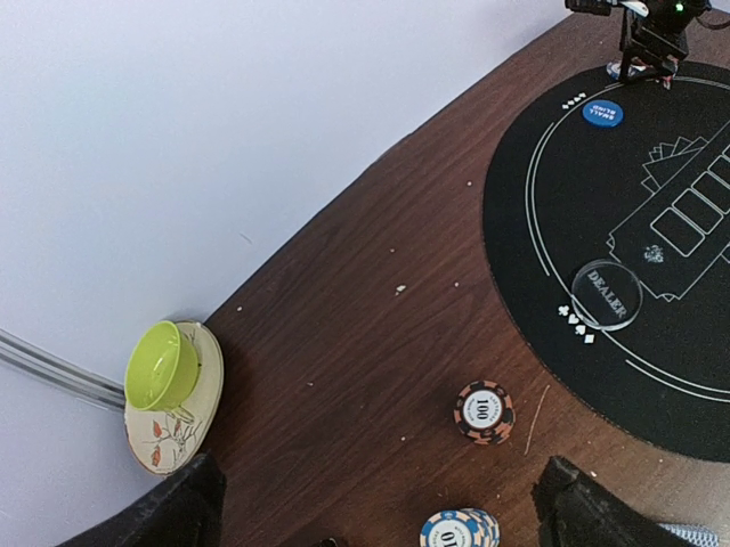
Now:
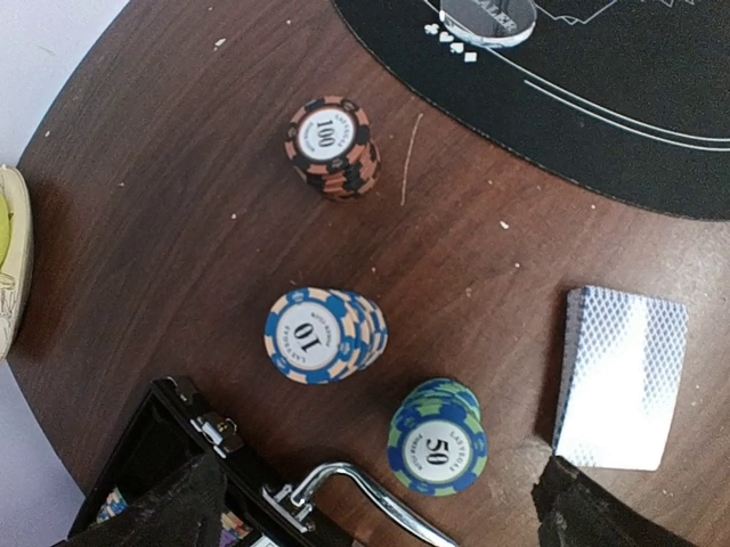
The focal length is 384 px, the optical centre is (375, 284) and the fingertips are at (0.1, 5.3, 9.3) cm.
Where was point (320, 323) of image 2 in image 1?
[460, 533]
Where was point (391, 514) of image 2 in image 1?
out of view
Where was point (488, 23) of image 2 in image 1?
[605, 309]
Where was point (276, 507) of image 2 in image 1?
out of view
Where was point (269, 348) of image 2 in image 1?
[422, 542]
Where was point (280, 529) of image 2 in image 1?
out of view
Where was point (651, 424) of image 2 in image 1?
out of view
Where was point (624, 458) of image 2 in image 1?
out of view
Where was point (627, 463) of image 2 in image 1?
out of view
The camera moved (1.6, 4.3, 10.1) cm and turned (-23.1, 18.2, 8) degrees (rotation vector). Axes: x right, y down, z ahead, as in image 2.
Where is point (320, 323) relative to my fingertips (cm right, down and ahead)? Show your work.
Same point in image 1: (460, 533)
Lens distortion: too large to triangulate
Depth ≈ 15.5 cm
Right of the camera = (x - centre x) * depth / focal length = (320 - 375) * 15.5 / 384 = -2.2 cm
Down from the camera = (y - centre y) * depth / focal length = (323 - 284) * 15.5 / 384 = 1.6 cm
Offset = (right, down, depth) - fingertips = (-2.2, 1.6, 15.5) - (0.1, 5.3, 9.3) = (-2.3, -3.7, 6.2) cm
If I closed now, would that point be between the fingertips? no
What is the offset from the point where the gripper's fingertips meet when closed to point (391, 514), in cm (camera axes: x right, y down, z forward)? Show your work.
Same point in image 1: out of view, so can't triangulate
Depth ≈ 17.8 cm
Right of the camera ≈ 0.9 cm
Down from the camera ≈ 12.1 cm
Offset = (right, down, depth) - fingertips = (0.9, 12.1, 17.8) - (0.1, 5.3, 9.3) = (0.8, 6.8, 8.5) cm
If I closed now, would that point be between the fingertips? no
